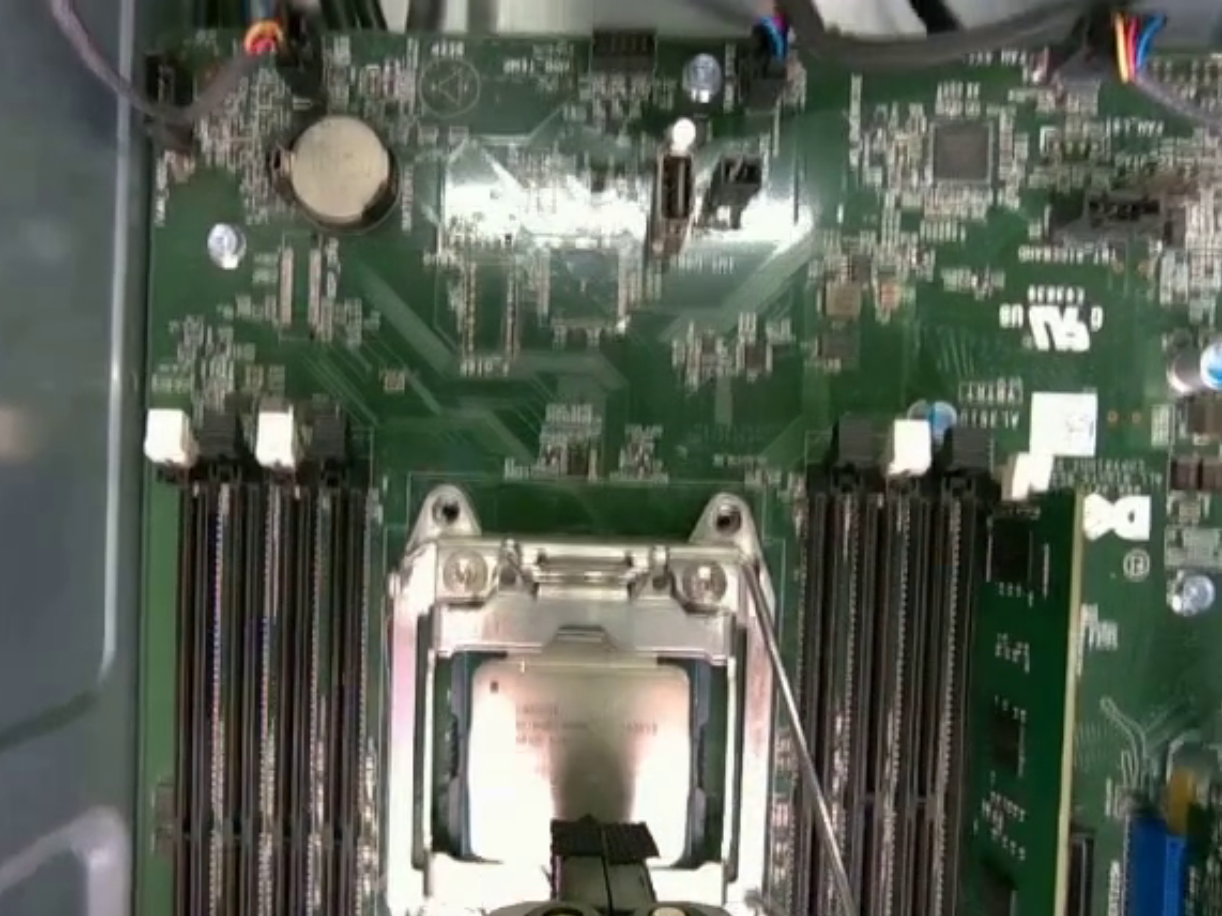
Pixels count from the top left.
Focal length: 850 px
Suppose the green card near [1021, 709] stays put and the coin battery near [341, 174] is blown away from it. Would the coin battery near [341, 174] drift to the right in the photo? Format: JSON
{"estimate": "no"}
After spinning the image a half circle, would the green card near [1021, 709] lie right or left of centre? Format: JSON
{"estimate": "left"}
Which side of the frame, right or left, holds the silver cpu cover near [426, 718]? Format: JSON
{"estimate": "left"}
Moving sideways at a steady speed, the silver cpu cover near [426, 718] would exit the picture slowest by heading which way, right or left? Format: JSON
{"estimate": "right"}
